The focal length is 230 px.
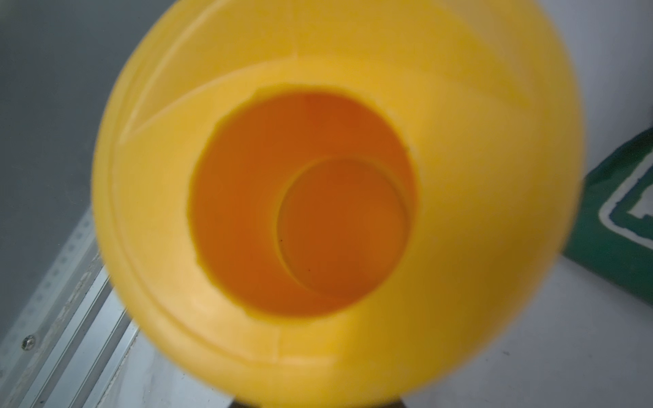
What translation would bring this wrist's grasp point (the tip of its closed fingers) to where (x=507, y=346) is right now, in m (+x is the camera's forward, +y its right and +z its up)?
(0.027, 0.102, -0.021)

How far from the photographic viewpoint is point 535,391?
11.6 centimetres

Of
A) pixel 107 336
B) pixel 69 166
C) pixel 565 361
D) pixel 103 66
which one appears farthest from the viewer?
pixel 103 66

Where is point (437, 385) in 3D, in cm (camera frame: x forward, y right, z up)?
(12.4, 6.6, -9.2)

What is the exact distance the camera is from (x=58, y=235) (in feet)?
0.67

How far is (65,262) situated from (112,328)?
0.08 meters

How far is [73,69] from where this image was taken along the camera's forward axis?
0.853ft

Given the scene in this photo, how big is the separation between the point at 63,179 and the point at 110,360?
0.555 feet

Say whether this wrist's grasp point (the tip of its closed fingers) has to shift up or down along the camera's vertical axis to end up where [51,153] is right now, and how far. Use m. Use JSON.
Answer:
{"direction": "up", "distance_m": 0.099}

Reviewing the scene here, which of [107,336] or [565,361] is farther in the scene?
[107,336]

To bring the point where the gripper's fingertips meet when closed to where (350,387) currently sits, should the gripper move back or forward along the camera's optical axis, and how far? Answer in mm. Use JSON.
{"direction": "back", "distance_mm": 62}

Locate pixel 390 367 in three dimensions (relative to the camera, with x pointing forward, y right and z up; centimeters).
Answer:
(3.3, 1.1, -2.2)

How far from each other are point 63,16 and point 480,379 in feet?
1.79

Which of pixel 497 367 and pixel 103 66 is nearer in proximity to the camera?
pixel 497 367

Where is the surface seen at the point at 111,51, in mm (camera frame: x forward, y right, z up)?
(255, -231, 160)

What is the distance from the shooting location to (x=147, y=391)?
0.15 metres

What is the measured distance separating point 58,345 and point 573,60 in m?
0.42

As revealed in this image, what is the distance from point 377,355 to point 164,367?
187 mm

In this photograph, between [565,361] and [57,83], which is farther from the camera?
[57,83]

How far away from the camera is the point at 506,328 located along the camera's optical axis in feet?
0.41

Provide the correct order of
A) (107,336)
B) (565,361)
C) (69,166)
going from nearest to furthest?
(565,361), (107,336), (69,166)

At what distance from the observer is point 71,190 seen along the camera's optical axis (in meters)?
0.21

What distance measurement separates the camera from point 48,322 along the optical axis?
0.600 ft

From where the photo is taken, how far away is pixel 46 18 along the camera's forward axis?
29.9 centimetres

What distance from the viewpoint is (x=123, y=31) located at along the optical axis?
0.26 m

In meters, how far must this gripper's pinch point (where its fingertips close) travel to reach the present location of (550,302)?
0.13

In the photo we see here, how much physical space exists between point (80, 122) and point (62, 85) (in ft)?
0.22
